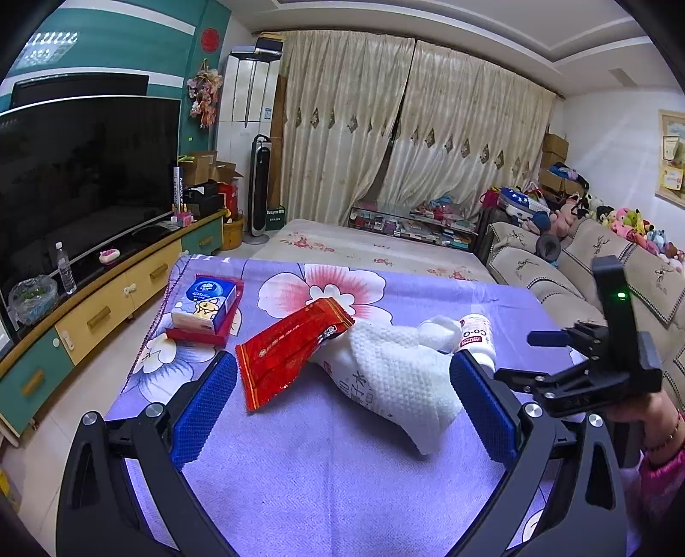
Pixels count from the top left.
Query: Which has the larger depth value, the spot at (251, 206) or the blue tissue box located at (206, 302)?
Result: spot at (251, 206)
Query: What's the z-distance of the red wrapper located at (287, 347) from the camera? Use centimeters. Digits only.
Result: 20.9
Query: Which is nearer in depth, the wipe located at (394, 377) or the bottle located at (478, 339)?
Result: wipe
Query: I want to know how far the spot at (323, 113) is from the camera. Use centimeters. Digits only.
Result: 224.9
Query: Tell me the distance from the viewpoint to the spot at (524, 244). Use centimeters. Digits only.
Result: 170.3
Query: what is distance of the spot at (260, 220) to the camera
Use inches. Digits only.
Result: 88.9
